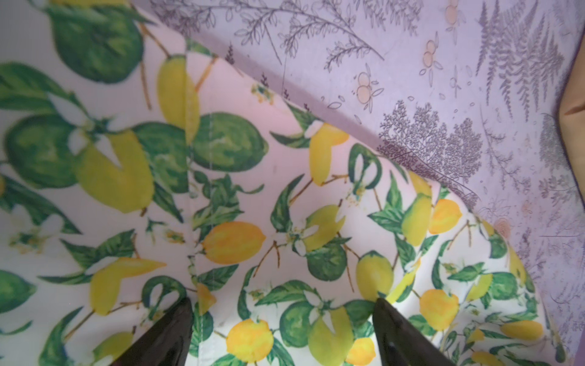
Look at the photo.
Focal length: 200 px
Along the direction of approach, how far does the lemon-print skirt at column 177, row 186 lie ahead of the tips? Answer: 1.0 centimeters
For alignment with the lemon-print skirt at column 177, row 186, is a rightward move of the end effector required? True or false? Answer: false
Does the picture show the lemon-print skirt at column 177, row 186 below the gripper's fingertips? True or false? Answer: false
